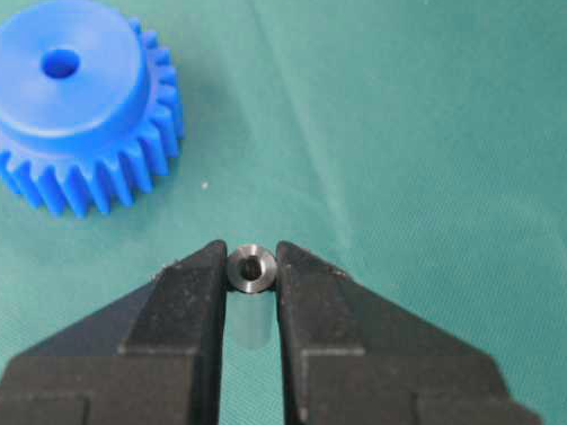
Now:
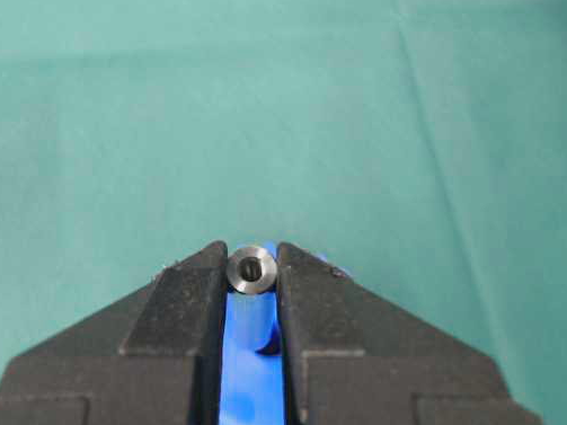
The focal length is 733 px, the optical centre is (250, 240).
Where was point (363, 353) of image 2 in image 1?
on the gripper
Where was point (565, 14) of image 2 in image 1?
out of view
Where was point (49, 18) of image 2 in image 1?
out of view
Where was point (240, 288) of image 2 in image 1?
moved
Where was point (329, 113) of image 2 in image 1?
out of view
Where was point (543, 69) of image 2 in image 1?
out of view
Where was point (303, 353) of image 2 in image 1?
on the gripper
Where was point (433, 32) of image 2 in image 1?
out of view
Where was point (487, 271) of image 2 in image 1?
[277, 24]
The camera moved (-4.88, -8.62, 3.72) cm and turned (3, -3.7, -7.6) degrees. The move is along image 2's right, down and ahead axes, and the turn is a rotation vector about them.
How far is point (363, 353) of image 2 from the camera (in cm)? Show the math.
In image 1: it moves with the camera, so can't triangulate
Estimated depth ≈ 9.7 cm
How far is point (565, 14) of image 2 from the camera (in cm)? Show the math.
In image 1: out of view, so can't triangulate
Estimated depth ≈ 34.9 cm
